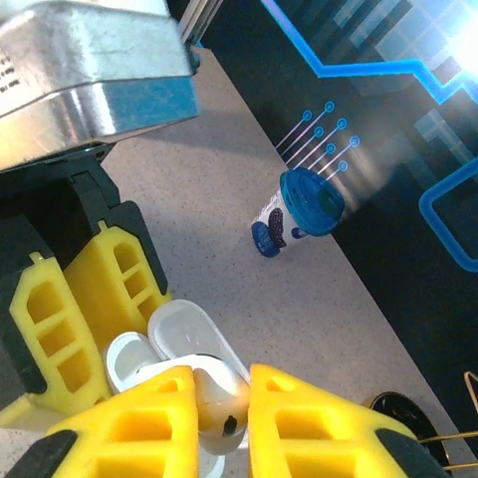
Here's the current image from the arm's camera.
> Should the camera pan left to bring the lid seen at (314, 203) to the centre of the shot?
no
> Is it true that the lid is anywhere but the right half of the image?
no
